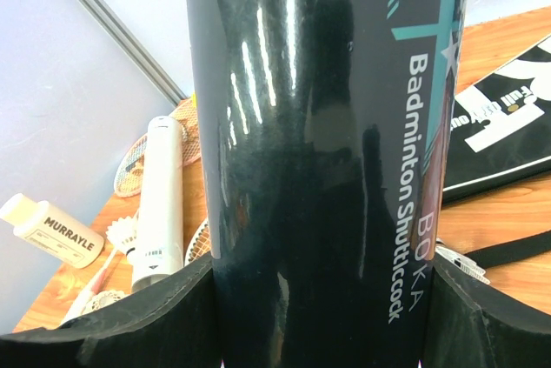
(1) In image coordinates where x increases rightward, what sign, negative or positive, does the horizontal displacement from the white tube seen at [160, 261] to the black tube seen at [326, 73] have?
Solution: positive
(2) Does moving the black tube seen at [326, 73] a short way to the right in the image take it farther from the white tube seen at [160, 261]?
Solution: yes
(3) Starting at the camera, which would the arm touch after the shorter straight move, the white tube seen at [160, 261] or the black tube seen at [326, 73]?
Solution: the black tube
